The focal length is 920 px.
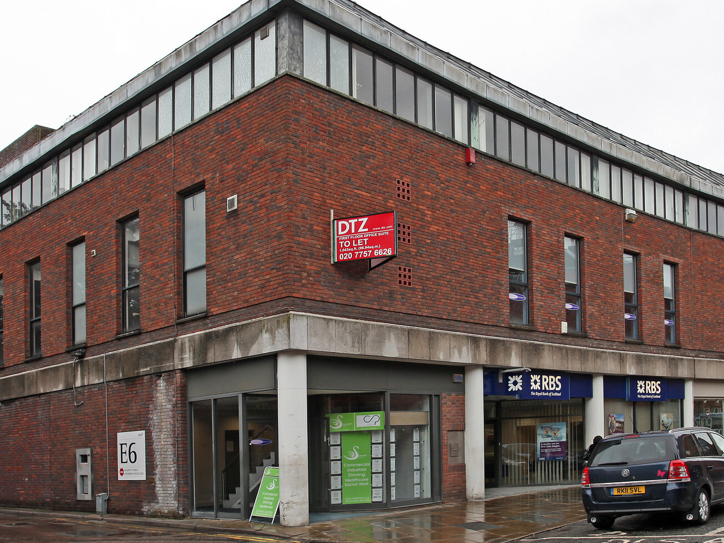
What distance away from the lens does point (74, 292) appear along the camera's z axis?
81.8ft

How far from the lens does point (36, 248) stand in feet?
87.1

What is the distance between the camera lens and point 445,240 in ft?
69.8

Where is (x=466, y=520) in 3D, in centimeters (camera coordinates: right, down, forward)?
(192, 461, 1732)

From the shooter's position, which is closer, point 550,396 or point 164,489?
point 164,489

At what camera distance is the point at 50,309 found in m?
25.6

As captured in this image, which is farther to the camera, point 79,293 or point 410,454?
point 79,293

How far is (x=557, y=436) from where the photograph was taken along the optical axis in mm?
26011

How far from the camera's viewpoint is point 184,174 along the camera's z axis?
66.4ft

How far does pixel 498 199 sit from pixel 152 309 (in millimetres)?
8959

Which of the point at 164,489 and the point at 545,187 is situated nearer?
the point at 164,489

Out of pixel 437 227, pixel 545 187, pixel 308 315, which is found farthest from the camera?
pixel 545 187

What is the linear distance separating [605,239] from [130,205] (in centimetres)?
1383

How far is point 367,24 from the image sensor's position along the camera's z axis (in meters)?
19.4

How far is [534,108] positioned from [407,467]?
33.9ft

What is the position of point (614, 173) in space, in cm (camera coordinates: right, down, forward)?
(760, -297, 2822)

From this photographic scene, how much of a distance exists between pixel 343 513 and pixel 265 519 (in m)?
1.88

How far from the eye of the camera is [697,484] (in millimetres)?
14715

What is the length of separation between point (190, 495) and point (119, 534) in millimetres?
2784

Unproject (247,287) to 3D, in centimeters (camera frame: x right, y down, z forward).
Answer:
(-229, 32, 1820)

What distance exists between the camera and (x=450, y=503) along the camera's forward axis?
20579 mm

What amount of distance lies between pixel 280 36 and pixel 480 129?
688 cm

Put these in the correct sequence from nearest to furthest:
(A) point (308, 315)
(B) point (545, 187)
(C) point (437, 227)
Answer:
1. (A) point (308, 315)
2. (C) point (437, 227)
3. (B) point (545, 187)
